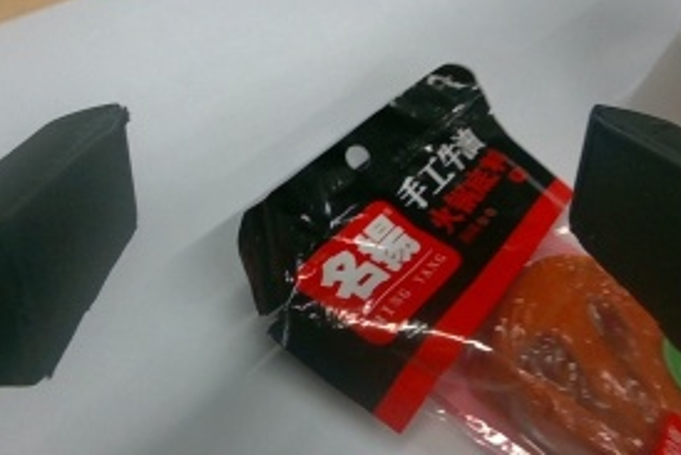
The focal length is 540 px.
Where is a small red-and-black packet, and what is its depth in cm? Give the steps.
Pixel: (388, 239)
Edge pixels: (312, 161), (497, 300)
Size in the image = sqrt((497 - 312)^2 + (300 - 161)^2) = 231 px
True size ≈ 6.6 cm
Distance from the camera = focal length * true size / size in the image = 540 * 6.6 / 231 = 15.4 cm
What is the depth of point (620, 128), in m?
0.09
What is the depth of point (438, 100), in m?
0.19
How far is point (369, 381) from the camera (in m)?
0.13
